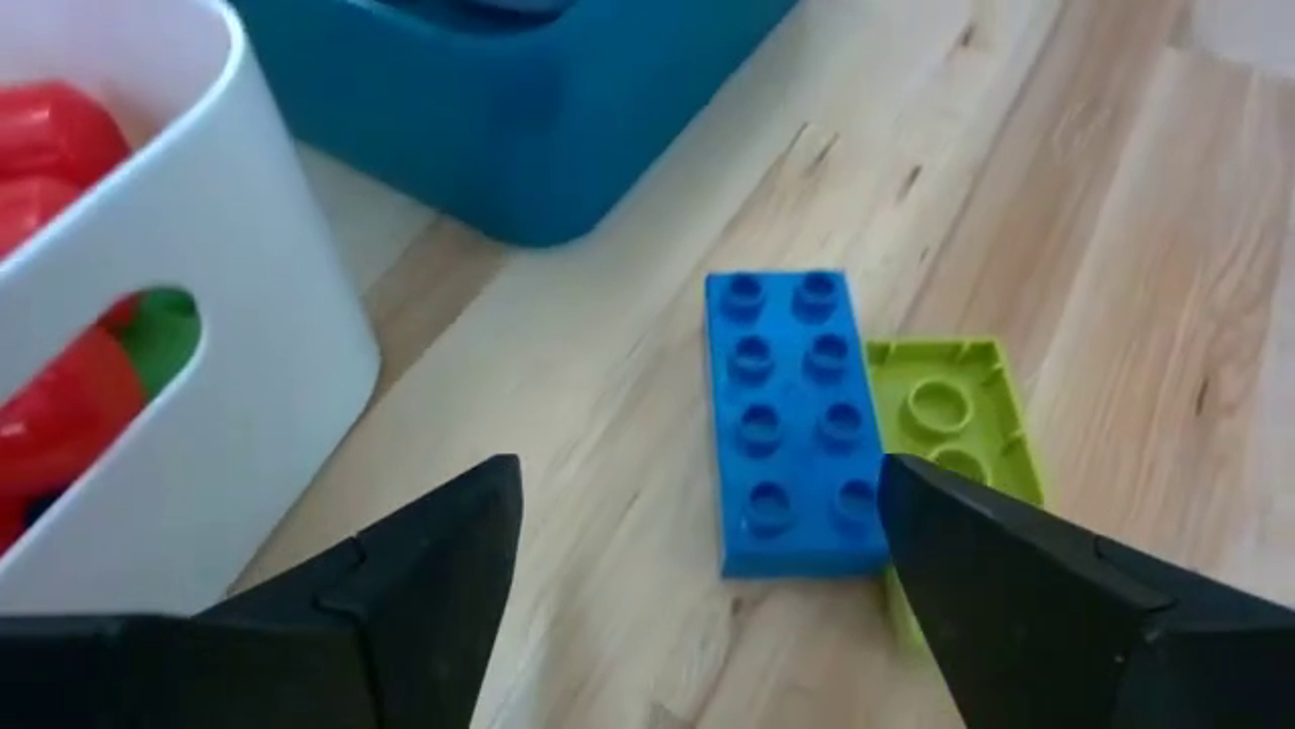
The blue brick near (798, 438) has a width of 0.030 metres.
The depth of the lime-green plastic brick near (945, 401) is 0.141 metres.
